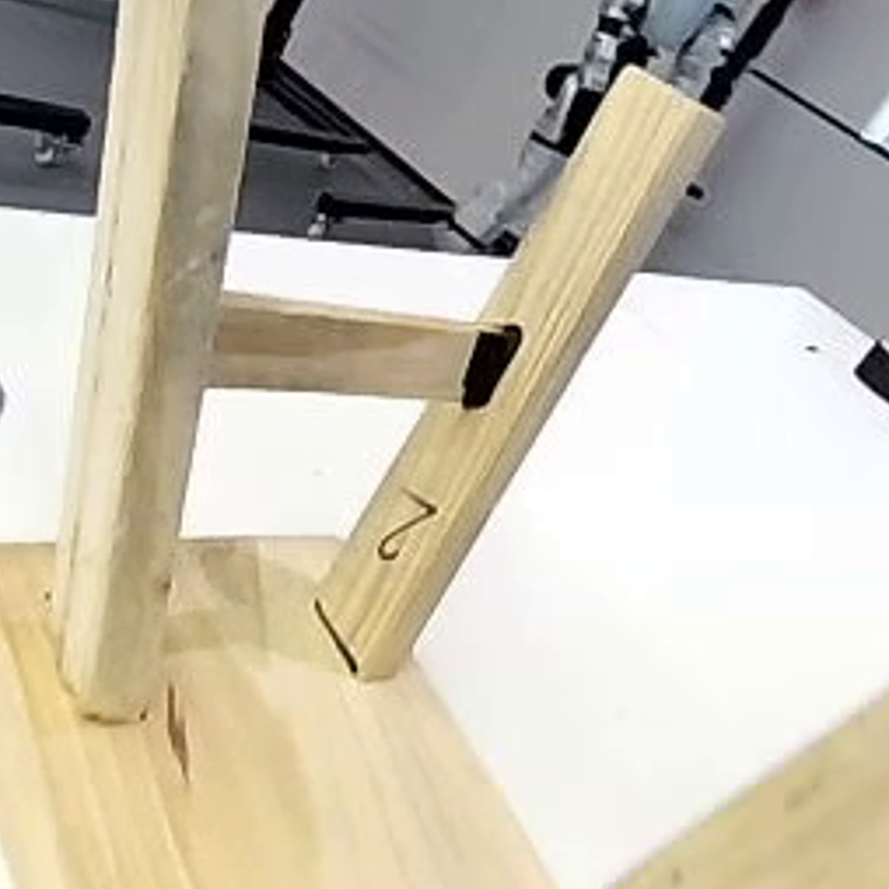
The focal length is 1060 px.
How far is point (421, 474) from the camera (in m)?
0.353
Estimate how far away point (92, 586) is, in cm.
27.1
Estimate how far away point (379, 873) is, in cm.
29.1
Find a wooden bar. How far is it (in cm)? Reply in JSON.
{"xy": [638, 155], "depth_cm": 31.8}
